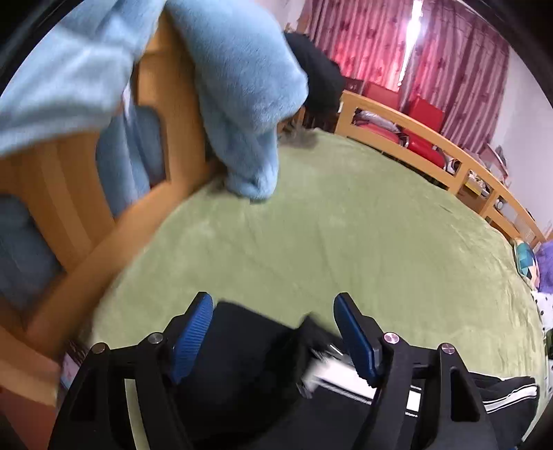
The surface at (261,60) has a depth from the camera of 23.4 centimeters.
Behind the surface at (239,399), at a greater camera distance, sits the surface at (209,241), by 17.4 centimeters.
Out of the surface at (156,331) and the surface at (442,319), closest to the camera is the surface at (156,331).
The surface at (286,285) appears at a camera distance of 32.8 centimeters.
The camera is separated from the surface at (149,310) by 24.3 centimeters.
